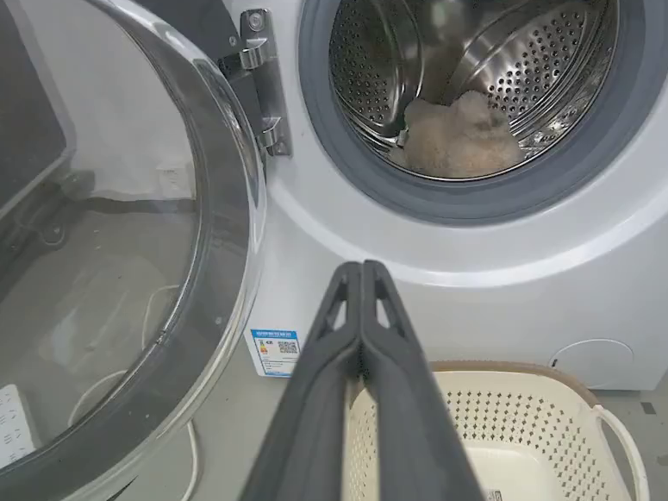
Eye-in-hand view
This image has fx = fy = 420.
Give the depth of pixel 519,257 relative to the camera.
Answer:
49.5 cm
Pixel 559,457 closer than 120 cm to the lens?
Answer:
Yes
I'd like the distance from the camera to pixel 627,272.
Answer:
46.4 cm
What's the range from the camera to pixel 529,399?
Answer:
52.9 cm
Note to self: check how much farther pixel 654,433 is from the camera than pixel 327,160.
Answer:
10.3 cm
Please compute the straight-line distance between pixel 559,457 and pixel 627,272.
Answer:
25.7 cm
